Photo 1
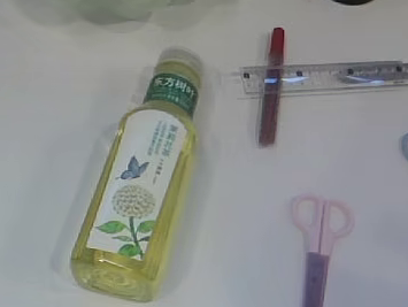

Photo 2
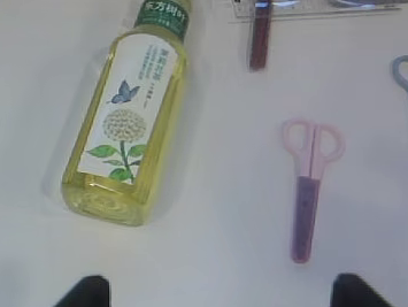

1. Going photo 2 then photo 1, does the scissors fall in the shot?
yes
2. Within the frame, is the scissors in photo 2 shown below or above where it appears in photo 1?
above
